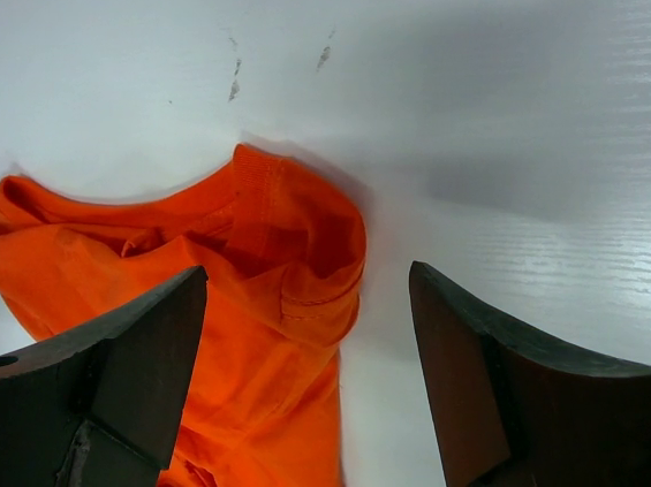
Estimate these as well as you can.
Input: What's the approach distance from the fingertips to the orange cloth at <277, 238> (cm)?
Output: 4.1 cm
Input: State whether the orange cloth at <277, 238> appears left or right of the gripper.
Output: left
